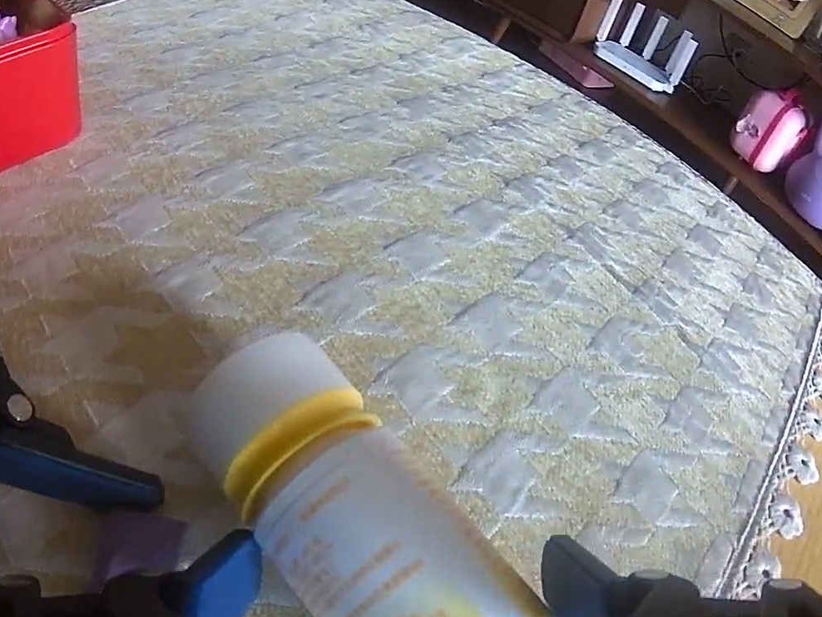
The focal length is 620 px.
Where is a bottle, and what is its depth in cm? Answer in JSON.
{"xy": [378, 551], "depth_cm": 12.0}
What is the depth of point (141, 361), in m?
0.19
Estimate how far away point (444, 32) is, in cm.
40.2
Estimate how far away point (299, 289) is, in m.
0.23
